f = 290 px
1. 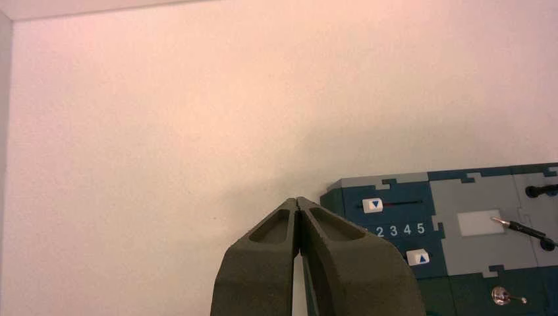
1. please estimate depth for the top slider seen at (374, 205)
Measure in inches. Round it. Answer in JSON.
{"value_in": 12}
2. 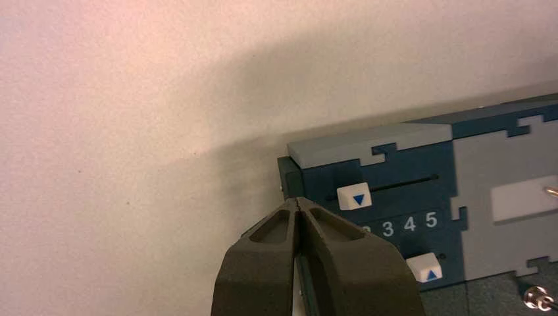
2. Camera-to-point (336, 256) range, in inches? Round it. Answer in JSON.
{"value_in": 3}
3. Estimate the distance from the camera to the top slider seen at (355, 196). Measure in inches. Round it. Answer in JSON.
{"value_in": 7}
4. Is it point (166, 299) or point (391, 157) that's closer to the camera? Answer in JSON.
{"value": "point (391, 157)"}
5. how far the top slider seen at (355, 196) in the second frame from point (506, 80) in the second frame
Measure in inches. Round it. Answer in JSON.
{"value_in": 9}
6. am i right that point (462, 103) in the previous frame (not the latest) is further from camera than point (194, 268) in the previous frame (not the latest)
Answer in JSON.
{"value": true}
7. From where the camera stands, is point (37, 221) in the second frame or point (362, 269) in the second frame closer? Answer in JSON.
{"value": "point (362, 269) in the second frame"}
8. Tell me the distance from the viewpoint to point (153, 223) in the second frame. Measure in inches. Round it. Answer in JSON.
{"value_in": 10}
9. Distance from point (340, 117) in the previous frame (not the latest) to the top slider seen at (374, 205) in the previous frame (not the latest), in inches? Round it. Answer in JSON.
{"value_in": 7}
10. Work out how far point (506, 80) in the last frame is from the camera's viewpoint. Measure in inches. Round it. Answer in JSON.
{"value_in": 10}
